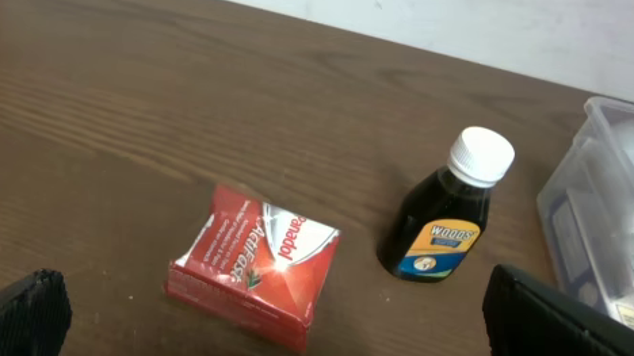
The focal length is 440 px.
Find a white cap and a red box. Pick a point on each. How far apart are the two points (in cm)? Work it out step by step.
White cap: at (482, 156), depth ≈ 23.3 cm
Red box: at (252, 263), depth ≈ 24.7 cm
Gap in the image plane ≈ 13.7 cm
Depth gap = 24.7 − 23.3 = 1.4 cm
Straight-line distance = √(gap in the image plane² + depth gap²) = √(13.7² + 1.4²) = 13.8 cm
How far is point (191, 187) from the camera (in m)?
0.33
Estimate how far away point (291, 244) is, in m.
0.26
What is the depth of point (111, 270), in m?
0.27
